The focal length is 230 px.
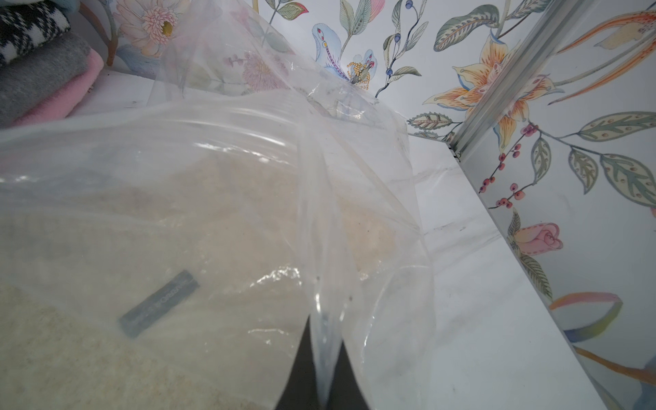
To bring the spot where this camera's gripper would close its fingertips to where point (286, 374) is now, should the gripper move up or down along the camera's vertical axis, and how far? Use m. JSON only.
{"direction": "down", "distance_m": 0.075}

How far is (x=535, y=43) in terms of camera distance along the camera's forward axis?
0.409 meters

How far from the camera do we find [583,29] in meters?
0.362

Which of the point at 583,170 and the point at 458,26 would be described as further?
the point at 458,26

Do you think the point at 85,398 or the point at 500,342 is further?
the point at 500,342

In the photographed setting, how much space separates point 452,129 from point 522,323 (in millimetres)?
407

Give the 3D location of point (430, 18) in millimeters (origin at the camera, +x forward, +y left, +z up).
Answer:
(404, -195, 294)

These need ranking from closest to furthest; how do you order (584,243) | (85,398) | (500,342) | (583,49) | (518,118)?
(85,398)
(500,342)
(584,243)
(583,49)
(518,118)

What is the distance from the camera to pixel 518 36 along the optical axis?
1.364 feet

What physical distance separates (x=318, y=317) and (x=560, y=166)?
1.589ft

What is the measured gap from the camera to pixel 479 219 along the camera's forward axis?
0.373m

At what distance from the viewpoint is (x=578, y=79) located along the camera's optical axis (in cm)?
36.0

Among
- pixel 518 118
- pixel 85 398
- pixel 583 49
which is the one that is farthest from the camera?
pixel 518 118

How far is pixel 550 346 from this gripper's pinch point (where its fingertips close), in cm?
32.4

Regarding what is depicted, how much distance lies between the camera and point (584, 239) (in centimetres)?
32.8

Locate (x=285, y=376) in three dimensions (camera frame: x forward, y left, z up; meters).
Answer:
(0.172, 0.026, -0.126)

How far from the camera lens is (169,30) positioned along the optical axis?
403 mm

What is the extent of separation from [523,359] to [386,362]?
160 millimetres

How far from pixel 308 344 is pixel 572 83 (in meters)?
0.546

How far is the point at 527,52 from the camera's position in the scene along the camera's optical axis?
1.377 ft

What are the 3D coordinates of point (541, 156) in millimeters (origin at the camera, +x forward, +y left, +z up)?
(394, -381, 64)

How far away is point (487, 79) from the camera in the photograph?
0.467 m

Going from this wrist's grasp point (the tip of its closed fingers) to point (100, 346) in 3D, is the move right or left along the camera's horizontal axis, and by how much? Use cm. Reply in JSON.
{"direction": "left", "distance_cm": 14.7}

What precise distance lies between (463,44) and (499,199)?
11.24 inches

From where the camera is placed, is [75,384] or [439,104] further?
[439,104]

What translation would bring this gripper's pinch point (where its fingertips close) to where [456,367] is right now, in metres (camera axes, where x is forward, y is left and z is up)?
(0.126, -0.131, -0.103)

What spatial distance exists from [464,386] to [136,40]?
2.158 ft
